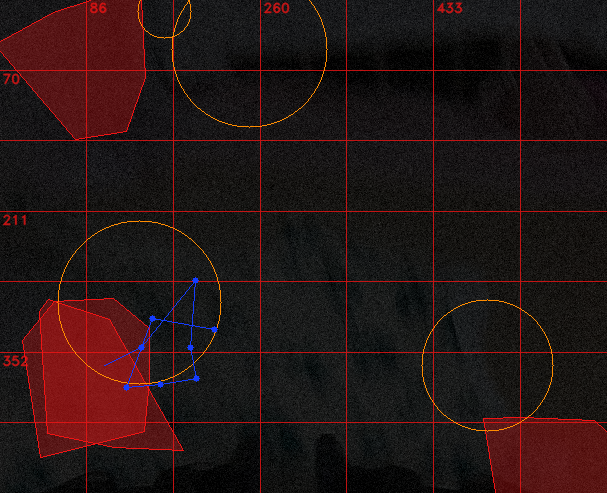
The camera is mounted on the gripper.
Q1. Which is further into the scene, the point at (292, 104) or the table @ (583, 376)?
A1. The point at (292, 104)

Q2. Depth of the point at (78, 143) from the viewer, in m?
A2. 0.570 m

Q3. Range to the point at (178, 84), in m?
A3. 0.797 m

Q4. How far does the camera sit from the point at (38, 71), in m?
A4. 0.721 m

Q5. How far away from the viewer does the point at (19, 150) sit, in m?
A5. 0.672 m

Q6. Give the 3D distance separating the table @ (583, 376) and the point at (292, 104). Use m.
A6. 0.614 m

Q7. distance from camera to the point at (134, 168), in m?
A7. 0.558 m

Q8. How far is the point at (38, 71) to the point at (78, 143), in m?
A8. 0.290 m

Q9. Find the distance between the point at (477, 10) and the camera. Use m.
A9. 0.606 m

